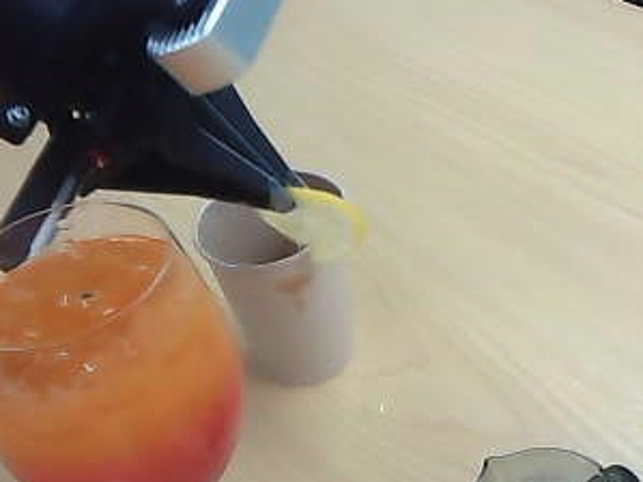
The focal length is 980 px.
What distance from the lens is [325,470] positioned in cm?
47.0

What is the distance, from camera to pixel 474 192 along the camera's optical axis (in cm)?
61.8

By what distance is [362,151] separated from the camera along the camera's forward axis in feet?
2.219

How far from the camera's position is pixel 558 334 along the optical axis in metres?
0.509

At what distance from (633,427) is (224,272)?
0.207 metres

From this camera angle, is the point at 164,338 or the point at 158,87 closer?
the point at 164,338

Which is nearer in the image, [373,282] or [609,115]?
[373,282]

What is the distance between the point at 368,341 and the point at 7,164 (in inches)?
13.65

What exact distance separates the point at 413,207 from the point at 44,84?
30.3 cm

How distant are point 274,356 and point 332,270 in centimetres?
6.0

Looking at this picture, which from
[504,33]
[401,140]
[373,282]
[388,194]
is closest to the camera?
[373,282]

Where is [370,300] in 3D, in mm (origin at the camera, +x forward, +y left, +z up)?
(557, -28, -34)

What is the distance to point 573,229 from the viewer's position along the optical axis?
1.876 feet

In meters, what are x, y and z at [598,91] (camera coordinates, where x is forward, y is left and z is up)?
(0.682, -0.197, 0.107)

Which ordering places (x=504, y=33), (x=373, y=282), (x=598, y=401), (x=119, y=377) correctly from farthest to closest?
(x=504, y=33), (x=373, y=282), (x=598, y=401), (x=119, y=377)

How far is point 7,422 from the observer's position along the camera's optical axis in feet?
0.955

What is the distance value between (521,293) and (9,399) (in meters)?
0.320

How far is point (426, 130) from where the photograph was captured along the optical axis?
68.4 cm

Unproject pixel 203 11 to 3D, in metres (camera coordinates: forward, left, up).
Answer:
(0.299, 0.035, 0.068)

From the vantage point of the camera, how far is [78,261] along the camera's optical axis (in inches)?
12.40

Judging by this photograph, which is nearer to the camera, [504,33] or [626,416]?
[626,416]

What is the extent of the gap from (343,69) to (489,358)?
0.337 metres

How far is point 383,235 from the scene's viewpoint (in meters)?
0.600
